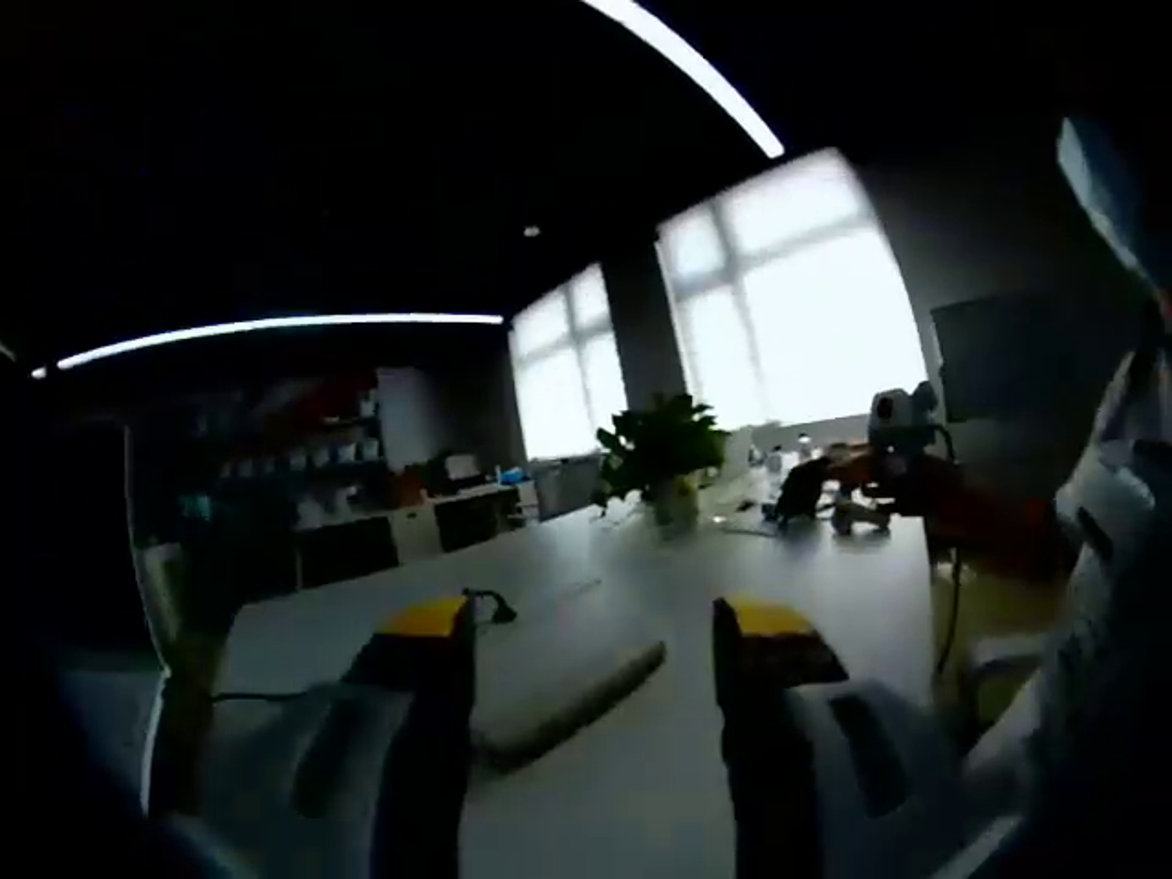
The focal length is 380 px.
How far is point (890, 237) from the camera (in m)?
1.560
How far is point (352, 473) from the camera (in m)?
3.988
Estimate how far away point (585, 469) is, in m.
3.334
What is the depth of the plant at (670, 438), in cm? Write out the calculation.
Actual size ≈ 36.7 cm
Opposite edges: (601, 475), (713, 416)
Apparent size = sqrt((713 - 601)^2 + (475 - 416)^2) = 127 px
Depth = focal length * actual size / apparent size = 380 * 36.7 / 127 = 109.8 cm
